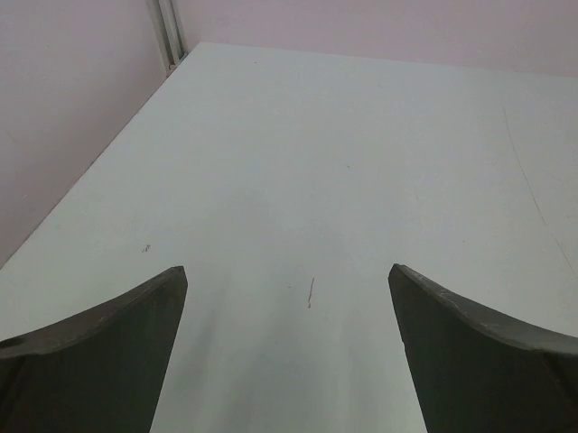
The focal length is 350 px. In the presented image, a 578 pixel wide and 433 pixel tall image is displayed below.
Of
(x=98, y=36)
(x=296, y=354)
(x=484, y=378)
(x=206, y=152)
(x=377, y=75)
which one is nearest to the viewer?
(x=484, y=378)

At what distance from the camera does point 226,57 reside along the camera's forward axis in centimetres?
50.7

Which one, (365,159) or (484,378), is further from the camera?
(365,159)

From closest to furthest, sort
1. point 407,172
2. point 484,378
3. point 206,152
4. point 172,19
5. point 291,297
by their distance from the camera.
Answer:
point 484,378 → point 291,297 → point 407,172 → point 206,152 → point 172,19

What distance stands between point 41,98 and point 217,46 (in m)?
0.267

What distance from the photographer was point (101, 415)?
0.271 ft

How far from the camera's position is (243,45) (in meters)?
0.530

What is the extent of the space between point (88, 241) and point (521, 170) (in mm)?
403

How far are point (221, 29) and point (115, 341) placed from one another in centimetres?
53.7

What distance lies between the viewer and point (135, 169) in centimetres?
35.1

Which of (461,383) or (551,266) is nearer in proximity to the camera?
(461,383)

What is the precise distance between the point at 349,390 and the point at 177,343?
0.380ft

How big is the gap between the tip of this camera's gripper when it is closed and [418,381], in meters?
0.066

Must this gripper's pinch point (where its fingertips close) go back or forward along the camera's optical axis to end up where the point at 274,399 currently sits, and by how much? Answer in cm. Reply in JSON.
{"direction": "forward", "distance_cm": 6.4}

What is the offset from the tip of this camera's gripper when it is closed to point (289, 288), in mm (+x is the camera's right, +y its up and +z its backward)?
(0, -33, -113)

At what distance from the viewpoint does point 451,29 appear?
45.2cm

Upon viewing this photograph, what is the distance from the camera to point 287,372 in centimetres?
22.4

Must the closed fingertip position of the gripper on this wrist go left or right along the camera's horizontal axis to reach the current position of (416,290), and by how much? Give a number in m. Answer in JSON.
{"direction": "right", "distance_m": 0.044}

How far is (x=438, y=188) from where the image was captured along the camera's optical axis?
12.91 inches

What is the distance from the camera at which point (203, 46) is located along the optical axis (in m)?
0.531

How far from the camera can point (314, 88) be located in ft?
1.462

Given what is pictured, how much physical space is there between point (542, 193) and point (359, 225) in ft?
0.580

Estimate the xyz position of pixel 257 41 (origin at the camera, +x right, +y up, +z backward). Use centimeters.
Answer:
(-5.1, 26.5, -52.1)

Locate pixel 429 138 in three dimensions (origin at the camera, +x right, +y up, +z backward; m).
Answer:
(0.147, 0.087, -0.377)

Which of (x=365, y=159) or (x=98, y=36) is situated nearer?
(x=365, y=159)

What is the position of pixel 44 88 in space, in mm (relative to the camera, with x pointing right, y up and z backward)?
(-248, 131, -350)

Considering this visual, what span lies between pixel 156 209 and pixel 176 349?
0.133 meters
